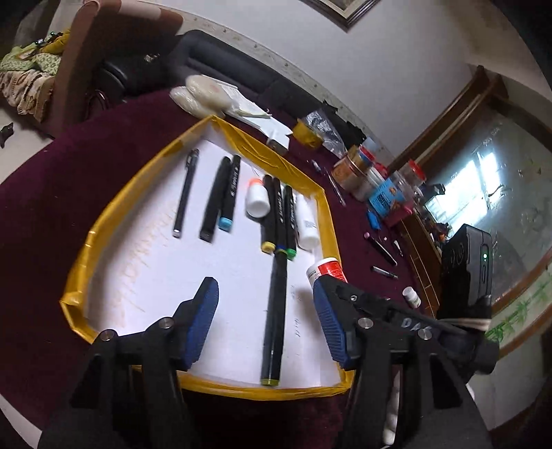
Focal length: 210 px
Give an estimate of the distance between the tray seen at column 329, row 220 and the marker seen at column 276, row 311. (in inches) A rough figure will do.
I get 7 inches.
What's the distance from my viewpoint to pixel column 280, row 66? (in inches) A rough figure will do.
Maybe 53 inches.
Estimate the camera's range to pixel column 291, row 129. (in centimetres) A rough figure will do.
Looks like 65 centimetres.
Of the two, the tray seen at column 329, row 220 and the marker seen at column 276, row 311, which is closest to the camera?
The nearer one is the marker.
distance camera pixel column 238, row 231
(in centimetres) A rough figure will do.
23 centimetres.
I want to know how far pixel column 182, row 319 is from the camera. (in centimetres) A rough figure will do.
The camera is 8 centimetres from pixel column 182, row 319.
